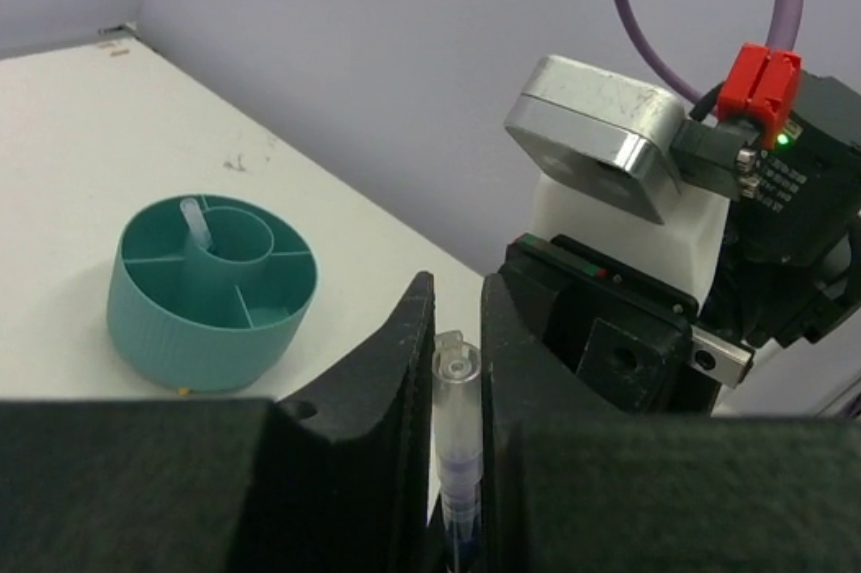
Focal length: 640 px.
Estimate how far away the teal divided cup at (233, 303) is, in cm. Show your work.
Real size ≈ 13.4 cm
Edge pixels: (115, 264), (298, 325)
Apparent size = √((298 - 115)² + (325 - 264)²) = 193 px
Distance = focal length × real size / apparent size = 640 × 13.4 / 193 = 44.4 cm
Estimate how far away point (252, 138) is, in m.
0.798
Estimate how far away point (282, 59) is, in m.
0.838
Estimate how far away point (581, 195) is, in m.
0.192
